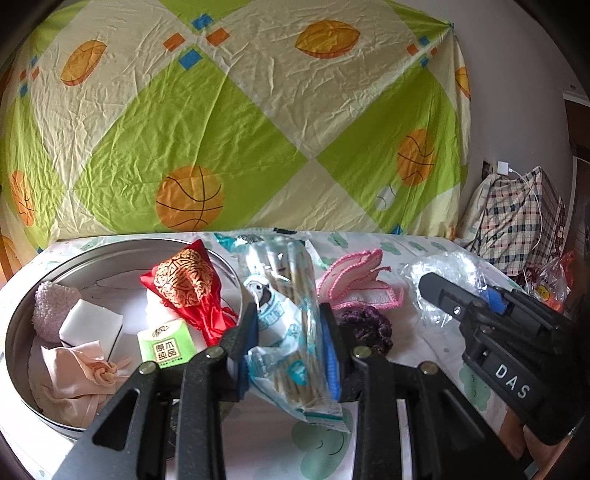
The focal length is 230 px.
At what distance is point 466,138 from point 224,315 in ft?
2.443

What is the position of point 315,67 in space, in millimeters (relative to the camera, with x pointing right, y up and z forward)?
(54, 369, 334)

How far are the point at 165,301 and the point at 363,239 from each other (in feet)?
1.425

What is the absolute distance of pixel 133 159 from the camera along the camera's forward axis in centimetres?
33.8

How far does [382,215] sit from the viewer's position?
535 millimetres

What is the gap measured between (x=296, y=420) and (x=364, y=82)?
22.43 inches

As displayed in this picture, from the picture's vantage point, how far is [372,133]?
43.2 cm

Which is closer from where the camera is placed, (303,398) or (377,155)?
(303,398)

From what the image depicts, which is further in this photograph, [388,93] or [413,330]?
[388,93]

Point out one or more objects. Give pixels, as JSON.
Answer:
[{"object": "round tin", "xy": [33, 373]}]

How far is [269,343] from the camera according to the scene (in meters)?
0.097

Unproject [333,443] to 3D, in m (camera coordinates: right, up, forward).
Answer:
(0.033, -0.139, 0.118)

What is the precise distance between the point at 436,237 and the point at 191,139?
68.9cm

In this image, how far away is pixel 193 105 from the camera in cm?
32.4

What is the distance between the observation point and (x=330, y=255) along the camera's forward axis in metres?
0.412

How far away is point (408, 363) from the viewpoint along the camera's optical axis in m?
0.187

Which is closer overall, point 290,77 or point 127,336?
point 127,336

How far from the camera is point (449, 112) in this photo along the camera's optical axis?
0.416 metres
